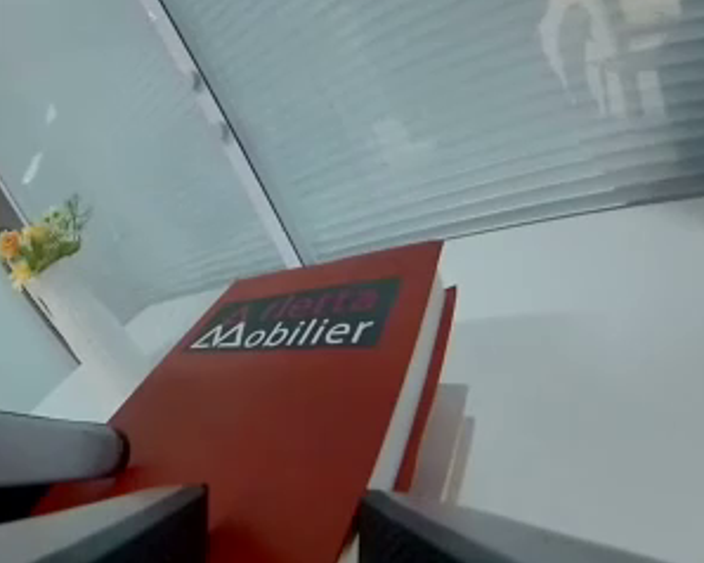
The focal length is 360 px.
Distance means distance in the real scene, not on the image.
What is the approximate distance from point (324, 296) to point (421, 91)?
378 mm

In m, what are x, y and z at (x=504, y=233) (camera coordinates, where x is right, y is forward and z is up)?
(0.193, 0.451, 0.062)

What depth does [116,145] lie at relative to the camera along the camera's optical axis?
65.4 cm

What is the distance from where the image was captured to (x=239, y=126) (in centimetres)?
54.7

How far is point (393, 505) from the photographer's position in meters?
0.09

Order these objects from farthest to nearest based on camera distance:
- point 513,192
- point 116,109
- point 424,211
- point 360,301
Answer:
point 116,109 → point 424,211 → point 513,192 → point 360,301

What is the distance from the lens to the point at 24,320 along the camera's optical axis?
1.63m

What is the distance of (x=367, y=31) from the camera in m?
0.41

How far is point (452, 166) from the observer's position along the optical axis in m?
0.48

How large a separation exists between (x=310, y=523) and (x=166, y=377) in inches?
4.34

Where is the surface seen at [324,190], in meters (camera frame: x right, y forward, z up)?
(-0.041, 0.562, 0.145)

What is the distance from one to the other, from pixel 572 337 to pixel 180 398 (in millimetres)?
290

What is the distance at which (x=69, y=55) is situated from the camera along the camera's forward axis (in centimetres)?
55.5

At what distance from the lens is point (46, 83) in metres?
0.61

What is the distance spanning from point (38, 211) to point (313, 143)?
1.08 metres

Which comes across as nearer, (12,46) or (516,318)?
(516,318)

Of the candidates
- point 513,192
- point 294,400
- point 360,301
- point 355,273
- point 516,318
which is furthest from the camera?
point 513,192

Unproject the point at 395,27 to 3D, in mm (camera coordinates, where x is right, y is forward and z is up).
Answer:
(64, 401, 311)

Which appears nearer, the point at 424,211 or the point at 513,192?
the point at 513,192

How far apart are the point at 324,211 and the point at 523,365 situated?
15.68 inches

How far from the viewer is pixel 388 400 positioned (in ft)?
0.40

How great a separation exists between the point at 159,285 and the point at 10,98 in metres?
0.73

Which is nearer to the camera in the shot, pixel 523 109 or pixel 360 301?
pixel 360 301
